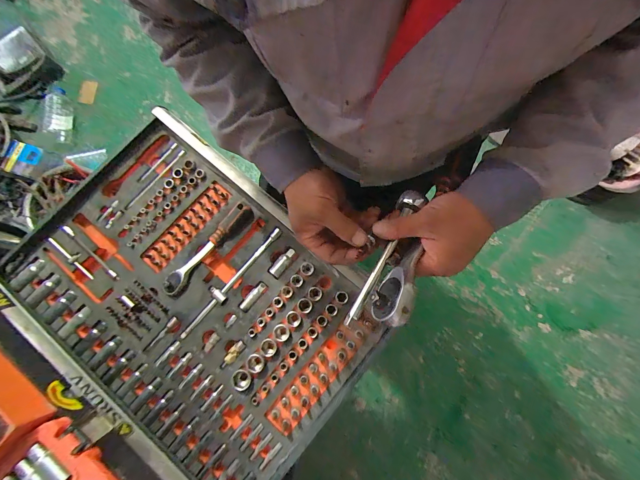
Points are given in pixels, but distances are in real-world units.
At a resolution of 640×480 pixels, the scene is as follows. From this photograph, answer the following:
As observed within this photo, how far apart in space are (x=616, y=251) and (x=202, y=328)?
1.69 metres

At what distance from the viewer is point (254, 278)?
1.718ft

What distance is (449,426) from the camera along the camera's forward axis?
1.18 metres

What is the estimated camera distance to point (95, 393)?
1.355 feet

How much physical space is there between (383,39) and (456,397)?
136.3 centimetres

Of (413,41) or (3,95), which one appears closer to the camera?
(413,41)

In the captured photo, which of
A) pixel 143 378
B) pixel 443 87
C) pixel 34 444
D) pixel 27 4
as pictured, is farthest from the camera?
pixel 27 4

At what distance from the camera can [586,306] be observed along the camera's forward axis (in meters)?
1.26

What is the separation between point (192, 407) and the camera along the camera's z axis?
1.597 ft

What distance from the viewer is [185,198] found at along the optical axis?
1.782 ft

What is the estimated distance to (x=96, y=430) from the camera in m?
0.34

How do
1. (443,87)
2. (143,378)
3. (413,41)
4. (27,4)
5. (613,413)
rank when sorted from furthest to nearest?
(27,4)
(613,413)
(143,378)
(443,87)
(413,41)

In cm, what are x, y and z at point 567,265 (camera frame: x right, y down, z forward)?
(109.2, 11.2, 130.4)

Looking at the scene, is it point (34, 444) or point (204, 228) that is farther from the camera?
point (204, 228)

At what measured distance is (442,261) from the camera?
301 millimetres

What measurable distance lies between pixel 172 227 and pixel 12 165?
123.0cm

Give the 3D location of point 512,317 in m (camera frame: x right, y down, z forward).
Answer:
(0.827, 0.334, 1.268)

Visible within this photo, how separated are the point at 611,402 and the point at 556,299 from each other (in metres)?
0.45

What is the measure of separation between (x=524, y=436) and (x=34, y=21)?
2.79m

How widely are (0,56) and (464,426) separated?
2463 mm

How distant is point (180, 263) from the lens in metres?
0.52

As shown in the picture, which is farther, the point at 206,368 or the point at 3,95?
the point at 3,95

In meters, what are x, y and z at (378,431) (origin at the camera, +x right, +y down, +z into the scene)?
(0.234, 0.774, 1.192)
